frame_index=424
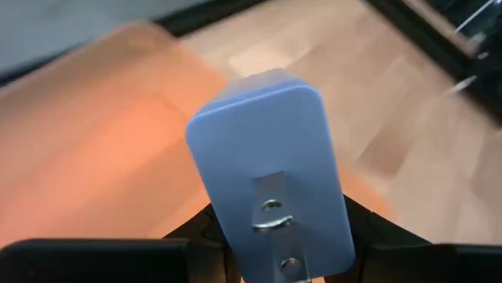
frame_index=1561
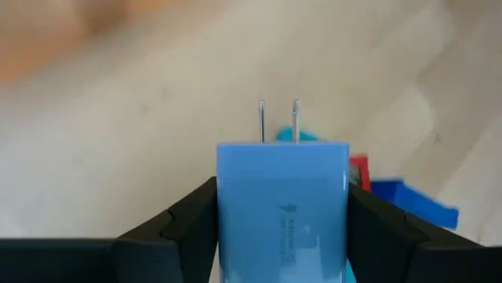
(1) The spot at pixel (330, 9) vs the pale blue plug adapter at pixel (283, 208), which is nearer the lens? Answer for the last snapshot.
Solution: The pale blue plug adapter at pixel (283, 208).
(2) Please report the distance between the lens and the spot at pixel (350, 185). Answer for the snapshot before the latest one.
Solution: 281 mm.
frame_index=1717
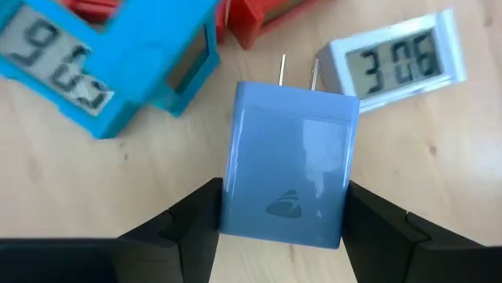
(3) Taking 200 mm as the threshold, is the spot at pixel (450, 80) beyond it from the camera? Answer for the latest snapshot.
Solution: No.
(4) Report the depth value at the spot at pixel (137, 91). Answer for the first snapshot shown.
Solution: 248 mm.
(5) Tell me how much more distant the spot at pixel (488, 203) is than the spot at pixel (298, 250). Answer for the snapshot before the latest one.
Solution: 173 mm.
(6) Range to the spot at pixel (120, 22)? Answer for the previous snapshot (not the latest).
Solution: 165 mm.
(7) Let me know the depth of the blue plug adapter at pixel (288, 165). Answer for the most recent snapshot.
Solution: 87 mm.
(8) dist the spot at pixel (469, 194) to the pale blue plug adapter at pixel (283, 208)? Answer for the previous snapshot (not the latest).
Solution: 265 mm.
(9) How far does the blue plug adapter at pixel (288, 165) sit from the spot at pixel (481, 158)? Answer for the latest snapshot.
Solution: 129 mm.
